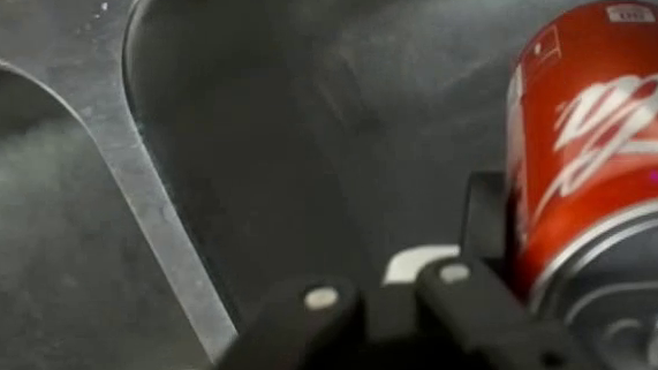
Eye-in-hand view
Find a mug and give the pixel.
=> not in frame
